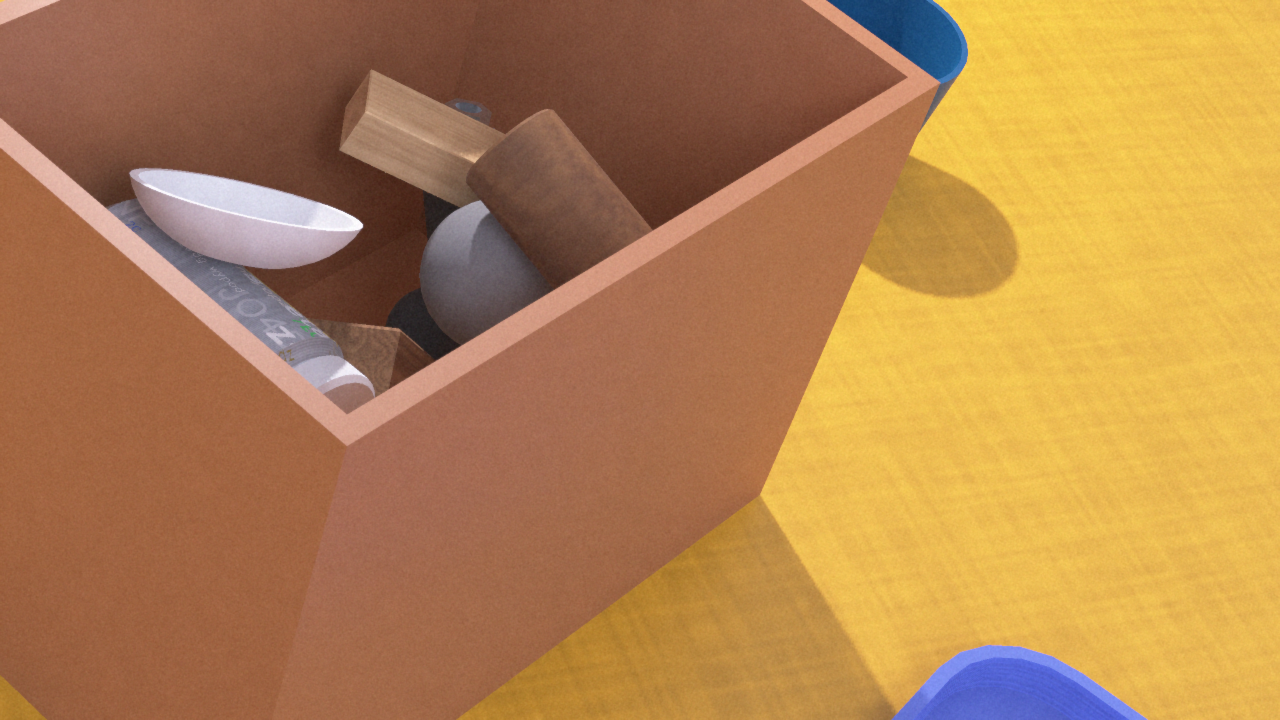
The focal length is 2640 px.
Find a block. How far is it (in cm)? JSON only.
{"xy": [414, 138], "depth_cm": 96.0}
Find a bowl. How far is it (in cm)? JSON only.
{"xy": [240, 230], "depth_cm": 85.1}
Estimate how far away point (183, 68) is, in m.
0.916
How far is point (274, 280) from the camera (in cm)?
106.5
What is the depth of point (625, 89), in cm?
102.1
